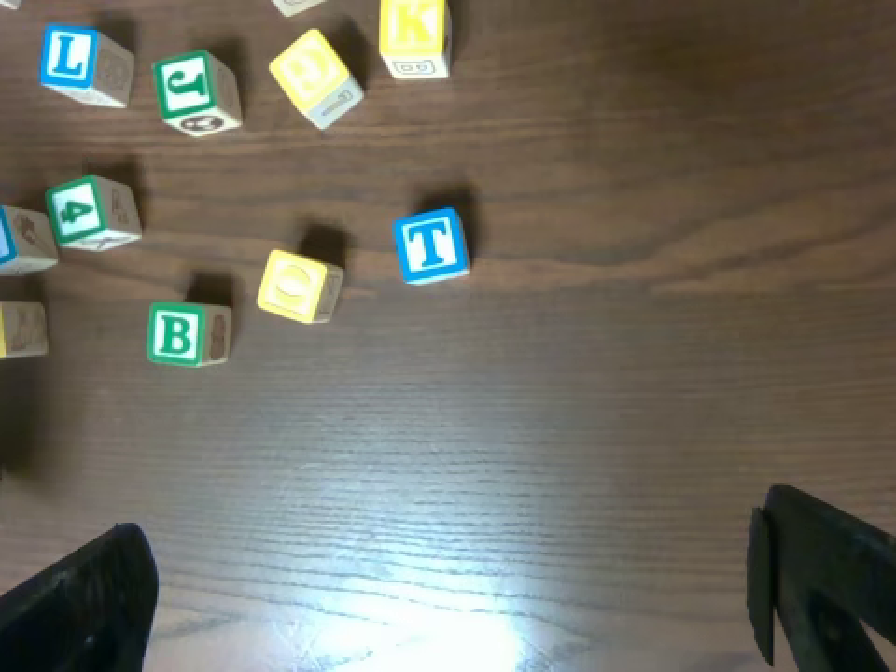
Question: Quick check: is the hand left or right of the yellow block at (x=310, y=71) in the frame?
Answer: right

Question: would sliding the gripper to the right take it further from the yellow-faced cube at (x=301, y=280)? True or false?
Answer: True.

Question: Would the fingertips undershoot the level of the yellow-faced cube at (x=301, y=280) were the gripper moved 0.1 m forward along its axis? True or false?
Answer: True.

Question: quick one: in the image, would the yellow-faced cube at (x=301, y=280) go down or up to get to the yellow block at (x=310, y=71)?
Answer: up

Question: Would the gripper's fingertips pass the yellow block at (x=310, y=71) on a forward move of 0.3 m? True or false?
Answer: True.

